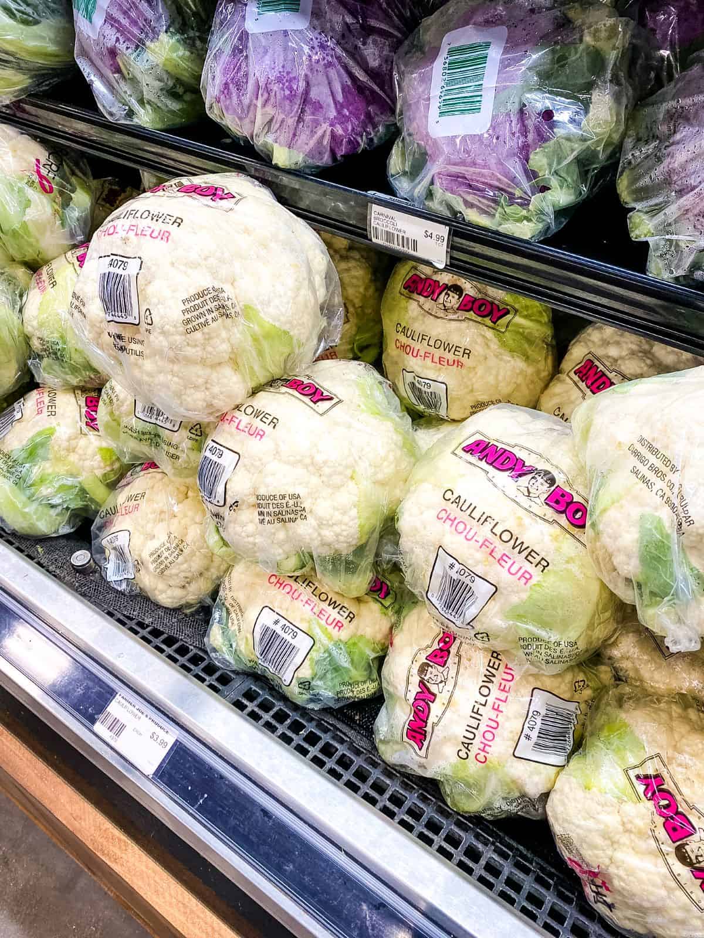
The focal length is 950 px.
Taking its longest dimension, the barcode label at (x=464, y=81) measures about 70 mm.
The breadth of the clear plastic bag at (x=204, y=295) is about 174 mm.
The physical width of the barcode label at (x=464, y=81) comes out to 40 mm.
The longest side of the price tag at (x=135, y=734) is approximately 55 mm.
The barcode label at (x=464, y=81) appears at a camera distance of 583 mm.
